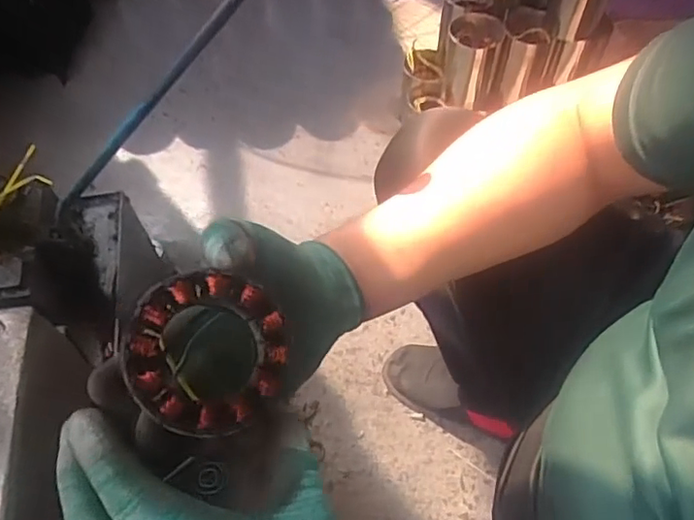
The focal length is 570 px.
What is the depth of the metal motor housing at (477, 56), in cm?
106.3
